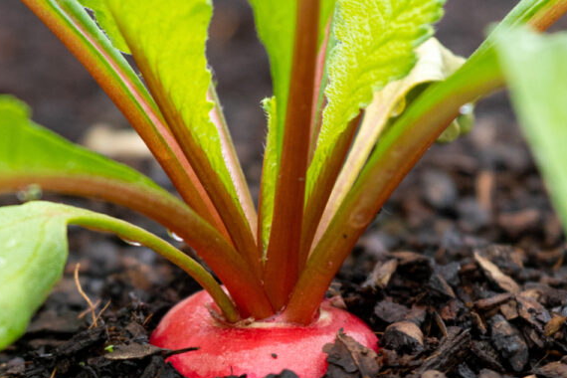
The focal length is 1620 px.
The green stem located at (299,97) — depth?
Its depth is about 0.204 meters.
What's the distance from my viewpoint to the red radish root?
Around 0.216 meters.
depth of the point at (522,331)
Somewhere near 0.225 meters.
